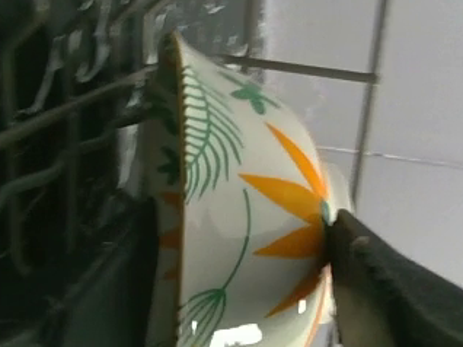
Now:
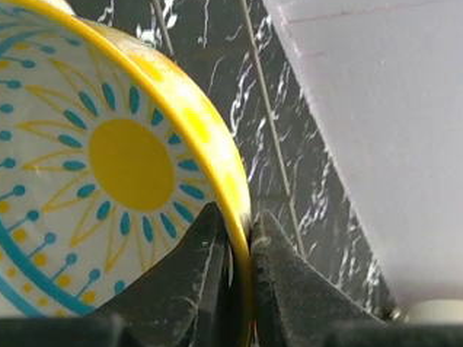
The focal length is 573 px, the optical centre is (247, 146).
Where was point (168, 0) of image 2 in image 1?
hidden
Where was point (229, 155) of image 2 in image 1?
moved
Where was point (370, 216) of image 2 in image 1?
hidden
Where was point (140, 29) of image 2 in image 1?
hidden
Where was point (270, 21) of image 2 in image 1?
hidden
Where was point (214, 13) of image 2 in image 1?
hidden
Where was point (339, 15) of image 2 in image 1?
[334, 150]
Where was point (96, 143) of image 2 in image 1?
out of view
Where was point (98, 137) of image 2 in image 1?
out of view
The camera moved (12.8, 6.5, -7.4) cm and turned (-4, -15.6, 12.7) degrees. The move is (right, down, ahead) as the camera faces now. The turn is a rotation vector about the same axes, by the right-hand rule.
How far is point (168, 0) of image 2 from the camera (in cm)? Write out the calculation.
In image 1: hidden, so can't triangulate
Estimated depth ≈ 41.9 cm
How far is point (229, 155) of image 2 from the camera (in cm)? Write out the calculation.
In image 1: it moved, so can't triangulate
Estimated depth ≈ 13.3 cm
